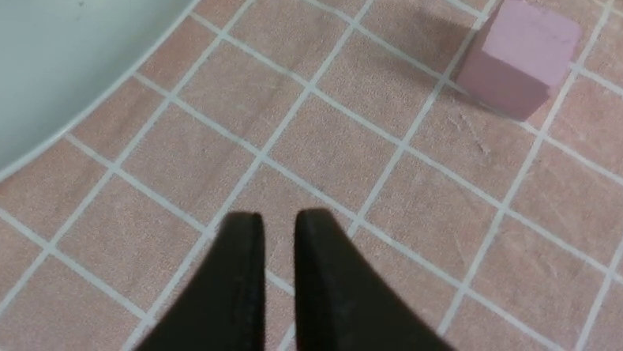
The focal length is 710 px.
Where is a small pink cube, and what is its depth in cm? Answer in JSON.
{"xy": [521, 51], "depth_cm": 29.9}
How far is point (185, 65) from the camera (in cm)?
32.6
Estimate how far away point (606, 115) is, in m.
0.327
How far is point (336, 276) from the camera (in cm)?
9.2
